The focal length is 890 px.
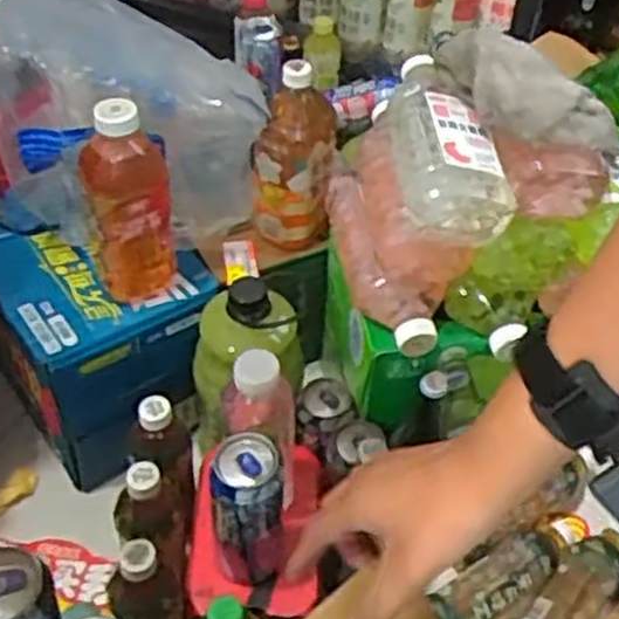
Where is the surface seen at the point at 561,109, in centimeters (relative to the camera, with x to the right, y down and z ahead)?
(23.2, -18.4, 79.9)

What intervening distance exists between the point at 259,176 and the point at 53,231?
23.6 centimetres

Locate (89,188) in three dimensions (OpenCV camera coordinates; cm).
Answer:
(-21.2, -11.7, 86.6)

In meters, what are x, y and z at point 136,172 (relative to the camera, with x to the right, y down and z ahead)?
(-0.162, -0.129, 0.836)

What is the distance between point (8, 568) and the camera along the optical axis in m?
0.590

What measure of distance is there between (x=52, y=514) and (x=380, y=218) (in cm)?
53.0

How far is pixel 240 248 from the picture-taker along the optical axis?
1038 millimetres

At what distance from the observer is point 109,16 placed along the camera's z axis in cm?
85.6

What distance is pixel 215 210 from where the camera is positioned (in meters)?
1.015

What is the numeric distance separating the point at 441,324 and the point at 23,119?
462mm

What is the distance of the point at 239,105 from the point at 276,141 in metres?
0.074

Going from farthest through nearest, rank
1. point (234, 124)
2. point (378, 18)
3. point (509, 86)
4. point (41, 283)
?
point (378, 18), point (41, 283), point (234, 124), point (509, 86)

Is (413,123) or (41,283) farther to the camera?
(41,283)

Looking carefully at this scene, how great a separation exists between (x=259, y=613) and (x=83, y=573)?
9.14 inches

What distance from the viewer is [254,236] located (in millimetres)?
1031

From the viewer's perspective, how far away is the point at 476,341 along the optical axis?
89.5 centimetres

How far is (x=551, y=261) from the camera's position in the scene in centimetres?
84.3

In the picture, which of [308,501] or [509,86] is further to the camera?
[308,501]

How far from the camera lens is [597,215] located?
83.1cm

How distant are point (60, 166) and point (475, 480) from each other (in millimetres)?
625

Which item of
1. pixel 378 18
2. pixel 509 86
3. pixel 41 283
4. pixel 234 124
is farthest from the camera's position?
pixel 378 18

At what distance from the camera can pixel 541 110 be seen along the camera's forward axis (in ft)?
2.569

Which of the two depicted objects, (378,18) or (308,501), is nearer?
(308,501)
